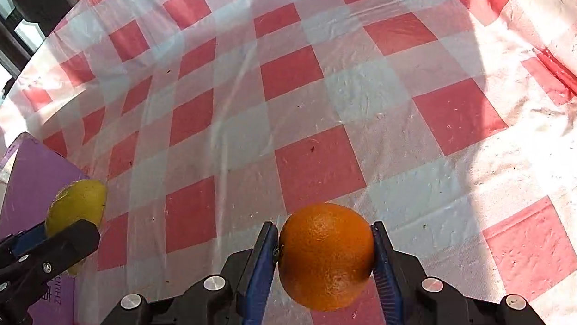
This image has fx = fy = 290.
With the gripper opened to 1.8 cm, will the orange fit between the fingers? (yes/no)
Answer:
no
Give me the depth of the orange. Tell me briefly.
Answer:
The orange appears at a camera distance of 9.7 cm.
